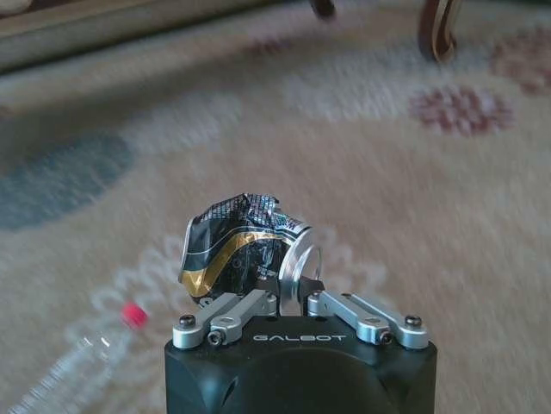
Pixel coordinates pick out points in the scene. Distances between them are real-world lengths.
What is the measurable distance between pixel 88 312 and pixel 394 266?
1.445 feet

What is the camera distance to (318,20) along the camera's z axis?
1.43 metres

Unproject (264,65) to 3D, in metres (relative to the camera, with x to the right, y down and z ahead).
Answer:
(-0.023, -0.485, 1.129)

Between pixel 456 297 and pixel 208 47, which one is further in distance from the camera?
pixel 208 47

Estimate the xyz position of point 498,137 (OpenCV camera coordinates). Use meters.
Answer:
(0.432, -0.137, 0.636)

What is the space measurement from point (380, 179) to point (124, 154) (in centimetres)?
60.3

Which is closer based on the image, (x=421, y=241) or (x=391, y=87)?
(x=421, y=241)

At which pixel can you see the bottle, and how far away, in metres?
(81, 358), 0.432 metres

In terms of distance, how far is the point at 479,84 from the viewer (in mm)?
800

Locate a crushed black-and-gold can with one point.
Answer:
[242, 247]

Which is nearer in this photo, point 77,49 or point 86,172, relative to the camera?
point 86,172

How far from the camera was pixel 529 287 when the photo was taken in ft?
1.34

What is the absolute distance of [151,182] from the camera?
71.0 cm

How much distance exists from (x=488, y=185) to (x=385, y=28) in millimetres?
925

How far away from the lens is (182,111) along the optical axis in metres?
0.96

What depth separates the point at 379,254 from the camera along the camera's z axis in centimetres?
48.0

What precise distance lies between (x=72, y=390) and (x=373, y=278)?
0.40m

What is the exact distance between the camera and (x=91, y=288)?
20.42 inches

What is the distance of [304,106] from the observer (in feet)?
2.82
